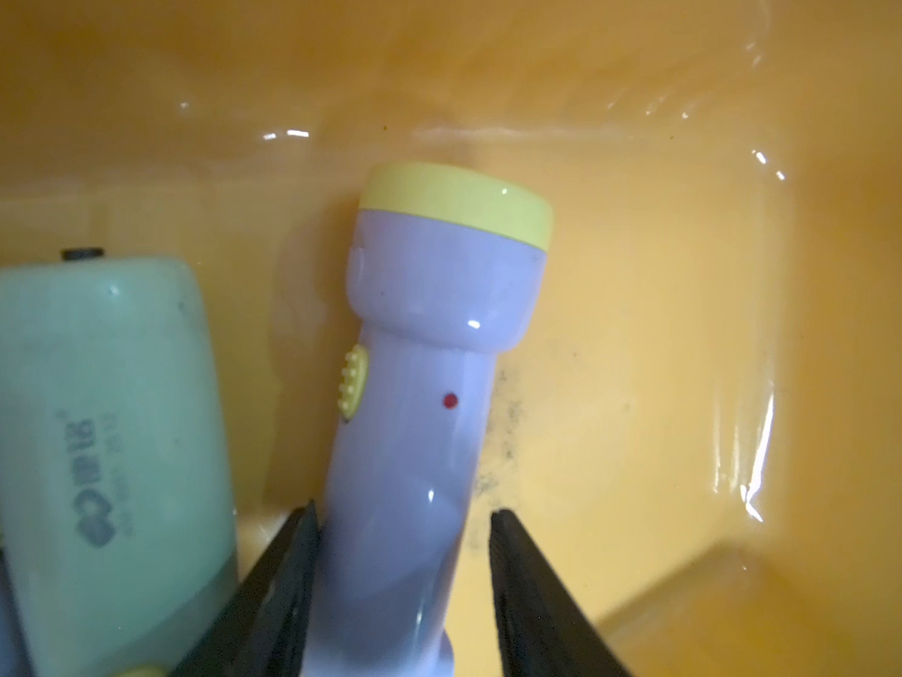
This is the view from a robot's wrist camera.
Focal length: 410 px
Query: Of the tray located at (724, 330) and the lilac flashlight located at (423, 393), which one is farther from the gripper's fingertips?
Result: tray
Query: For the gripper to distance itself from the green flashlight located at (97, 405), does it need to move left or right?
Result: right
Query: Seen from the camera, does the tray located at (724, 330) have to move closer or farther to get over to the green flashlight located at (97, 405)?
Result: closer
